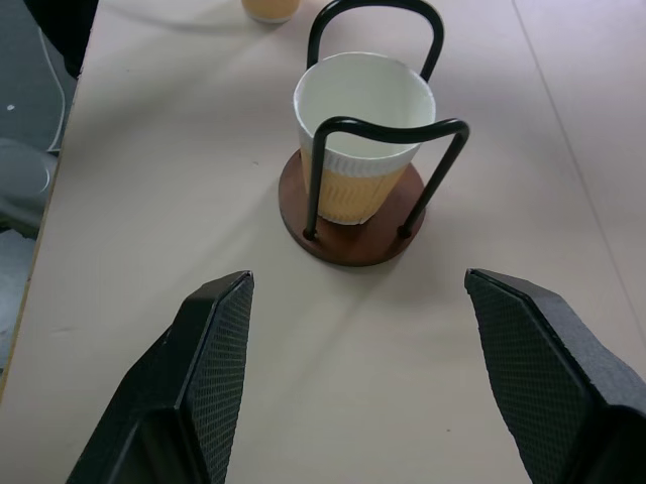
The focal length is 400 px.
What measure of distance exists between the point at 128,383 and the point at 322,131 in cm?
13.7

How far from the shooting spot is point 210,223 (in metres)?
0.28

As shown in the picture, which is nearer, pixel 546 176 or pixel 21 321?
pixel 21 321

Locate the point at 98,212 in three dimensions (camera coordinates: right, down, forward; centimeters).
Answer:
(-15.0, -2.0, 27.0)

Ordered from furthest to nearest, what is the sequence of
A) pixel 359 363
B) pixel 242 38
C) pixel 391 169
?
pixel 242 38 > pixel 359 363 > pixel 391 169

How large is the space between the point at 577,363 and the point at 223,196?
0.26 meters

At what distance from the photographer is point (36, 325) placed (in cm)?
23.6

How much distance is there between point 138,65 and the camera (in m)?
0.33

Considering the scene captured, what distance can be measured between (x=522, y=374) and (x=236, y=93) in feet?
1.01

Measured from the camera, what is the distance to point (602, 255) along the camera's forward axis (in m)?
0.30

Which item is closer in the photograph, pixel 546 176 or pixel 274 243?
pixel 274 243

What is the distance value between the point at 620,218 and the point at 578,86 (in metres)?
0.14

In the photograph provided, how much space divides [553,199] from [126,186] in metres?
0.33

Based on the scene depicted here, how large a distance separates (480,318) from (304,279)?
17.7 cm

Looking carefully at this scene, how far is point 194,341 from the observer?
6.8cm

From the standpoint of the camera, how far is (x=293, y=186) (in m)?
0.28

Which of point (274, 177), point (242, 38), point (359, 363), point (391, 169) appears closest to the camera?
point (391, 169)

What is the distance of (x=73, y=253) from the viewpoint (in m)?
0.26

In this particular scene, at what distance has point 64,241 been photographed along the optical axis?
0.26 m

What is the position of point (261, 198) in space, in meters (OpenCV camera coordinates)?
(-0.041, -0.031, 0.288)

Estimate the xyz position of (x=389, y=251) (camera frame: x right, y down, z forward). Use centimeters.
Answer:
(4.6, 0.7, 26.1)

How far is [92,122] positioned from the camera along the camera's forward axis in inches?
11.89

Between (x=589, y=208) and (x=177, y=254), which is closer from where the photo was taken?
(x=177, y=254)
